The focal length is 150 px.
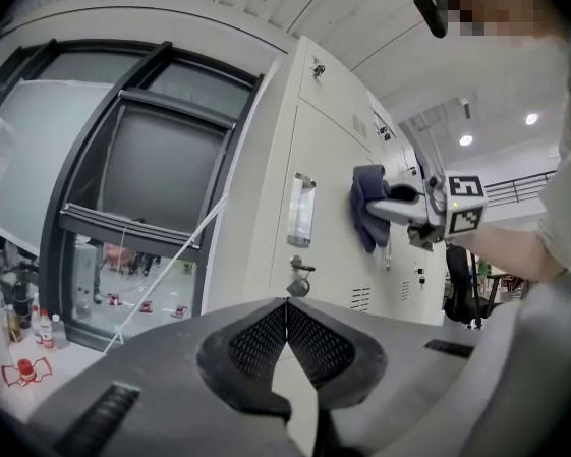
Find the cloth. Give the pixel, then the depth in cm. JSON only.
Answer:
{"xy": [368, 184], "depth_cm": 22.4}

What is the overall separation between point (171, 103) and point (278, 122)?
1031mm

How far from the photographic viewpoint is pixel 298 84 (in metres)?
0.253

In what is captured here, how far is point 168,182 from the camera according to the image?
758mm

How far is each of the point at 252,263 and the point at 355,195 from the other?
20.0 cm

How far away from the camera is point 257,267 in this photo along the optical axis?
0.181 meters

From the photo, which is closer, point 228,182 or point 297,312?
point 297,312

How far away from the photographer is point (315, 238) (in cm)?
23.2

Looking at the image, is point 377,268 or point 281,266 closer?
point 281,266

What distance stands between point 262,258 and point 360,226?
20.0 centimetres

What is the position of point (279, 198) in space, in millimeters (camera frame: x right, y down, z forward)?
(-8, -40, 204)

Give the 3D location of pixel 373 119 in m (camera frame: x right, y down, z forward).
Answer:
(0.319, -0.392, 0.436)

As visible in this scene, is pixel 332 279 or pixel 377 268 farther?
pixel 377 268

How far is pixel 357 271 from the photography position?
0.283 meters

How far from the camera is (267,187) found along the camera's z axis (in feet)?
0.642

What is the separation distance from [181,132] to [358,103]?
1.029 metres

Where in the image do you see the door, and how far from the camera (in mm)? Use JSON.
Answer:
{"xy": [332, 223], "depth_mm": 255}

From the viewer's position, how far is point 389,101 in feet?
3.896

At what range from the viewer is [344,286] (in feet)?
0.852
